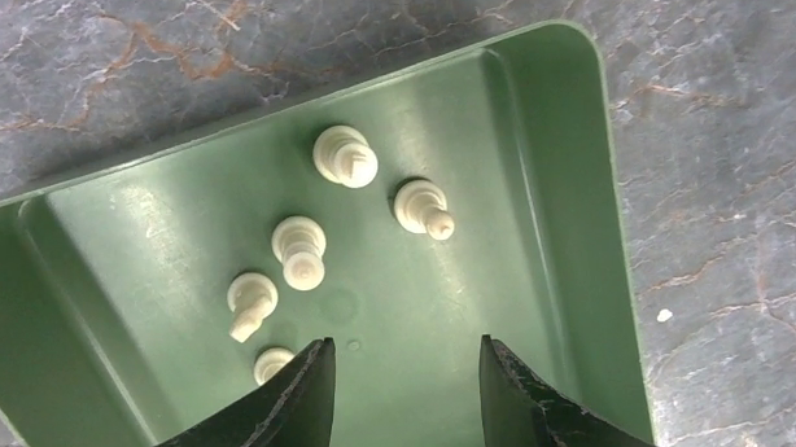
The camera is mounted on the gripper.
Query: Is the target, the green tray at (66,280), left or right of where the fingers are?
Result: Left
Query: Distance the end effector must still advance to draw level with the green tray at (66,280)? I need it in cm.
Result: 4.2 centimeters
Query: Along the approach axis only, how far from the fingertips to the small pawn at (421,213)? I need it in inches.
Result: 2.4 inches
